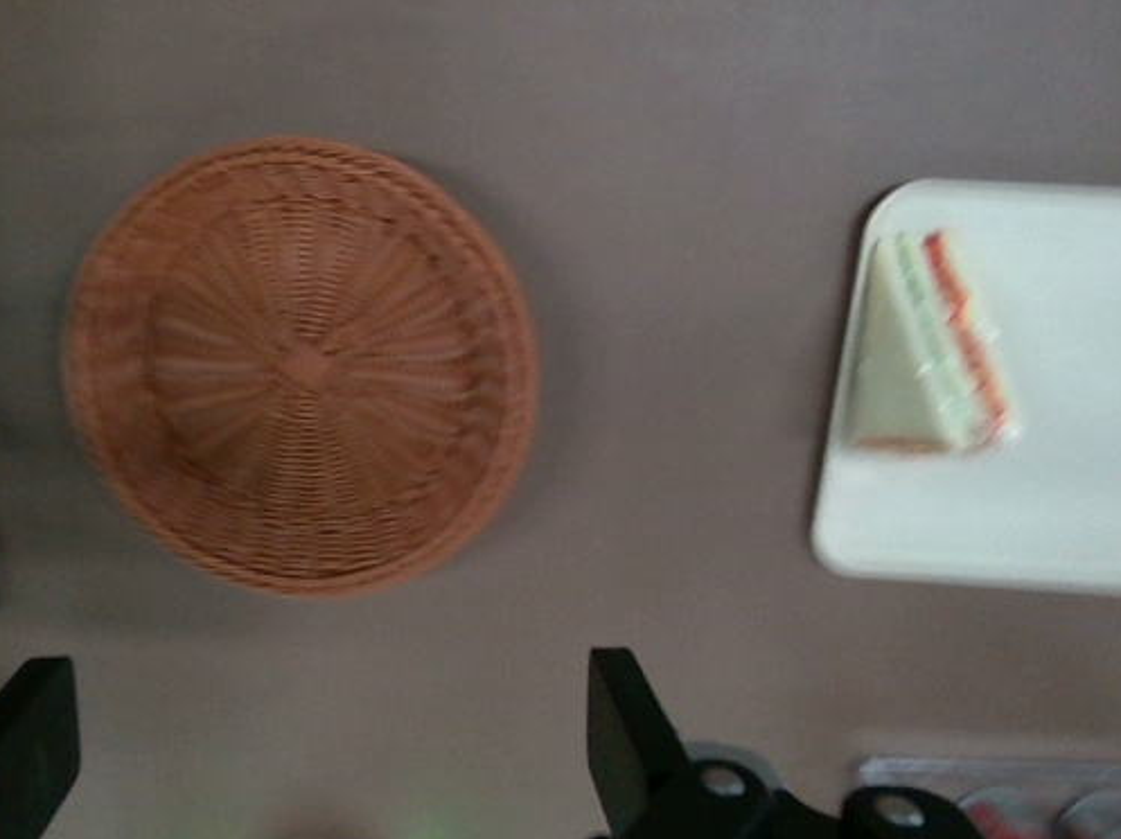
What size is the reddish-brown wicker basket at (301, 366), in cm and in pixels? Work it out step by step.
Real size ≈ 29.3 cm
Edge pixels: (134, 199), (472, 537)
Apparent size = sqrt((472 - 134)^2 + (537 - 199)^2) = 478 px
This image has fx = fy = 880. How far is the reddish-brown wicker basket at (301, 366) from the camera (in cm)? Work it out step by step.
Depth = focal length * real size / apparent size = 880 * 29.3 / 478 = 53.9 cm
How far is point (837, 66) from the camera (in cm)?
53.2
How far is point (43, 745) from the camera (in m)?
0.13
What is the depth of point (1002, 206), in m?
0.55
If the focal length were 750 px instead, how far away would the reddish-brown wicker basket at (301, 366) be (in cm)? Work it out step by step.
Depth = focal length * real size / apparent size = 750 * 29.3 / 478 = 46.0 cm
